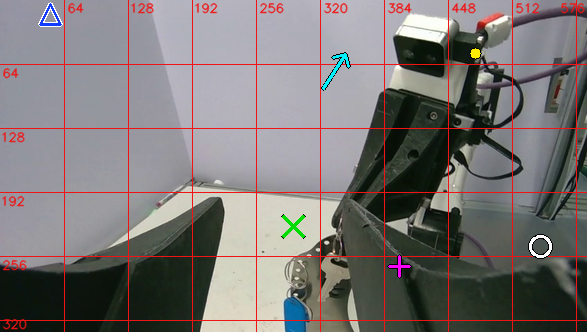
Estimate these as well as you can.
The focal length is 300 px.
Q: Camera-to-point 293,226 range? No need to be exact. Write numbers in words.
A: seventy-five centimetres
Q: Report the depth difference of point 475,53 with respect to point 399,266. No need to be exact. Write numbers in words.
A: fourteen centimetres
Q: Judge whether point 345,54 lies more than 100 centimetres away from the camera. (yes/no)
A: no
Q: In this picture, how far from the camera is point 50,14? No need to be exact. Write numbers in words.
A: sixty-two centimetres
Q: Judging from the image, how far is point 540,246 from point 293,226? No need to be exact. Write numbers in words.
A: fifty-three centimetres
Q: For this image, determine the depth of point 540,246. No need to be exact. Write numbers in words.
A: sixty-one centimetres
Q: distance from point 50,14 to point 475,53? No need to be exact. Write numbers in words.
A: seventy-nine centimetres
